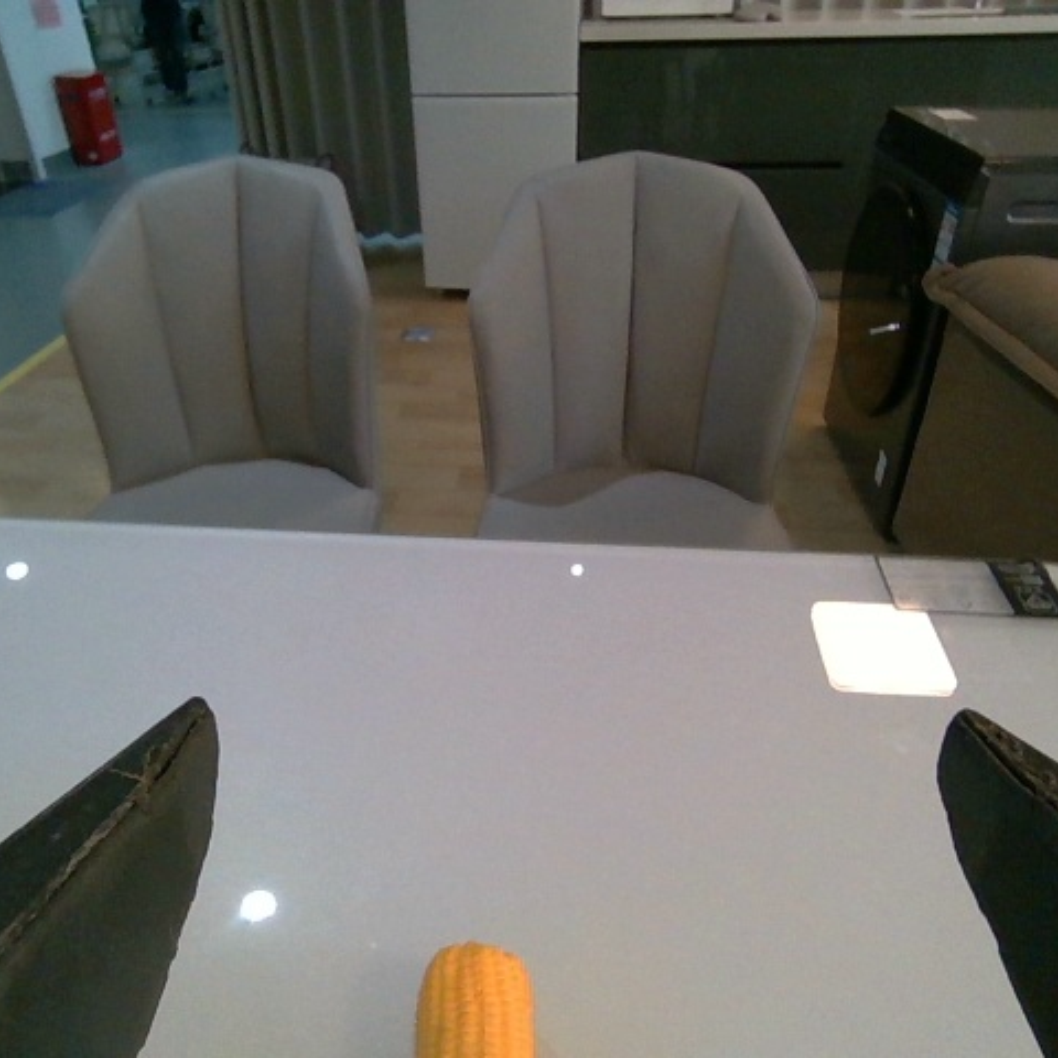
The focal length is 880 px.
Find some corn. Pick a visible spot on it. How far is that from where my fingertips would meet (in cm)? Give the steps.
Where the fingertips would meet: at (574, 736), depth ≈ 10.0 cm
Corn: at (477, 1001), depth ≈ 35.7 cm
Forward = object depth − fingertip depth = 35.7 − 10.0 = 25.7 cm
Right of the fingertips ≈ -1.9 cm
Down from the fingertips ≈ 16.7 cm
Straight-line distance = √(forward² + right² + down²) = √(25.7² + (-1.9)² + 16.7²) = 30.7 cm
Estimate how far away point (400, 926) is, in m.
0.456
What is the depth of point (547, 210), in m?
1.101
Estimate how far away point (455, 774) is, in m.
0.550
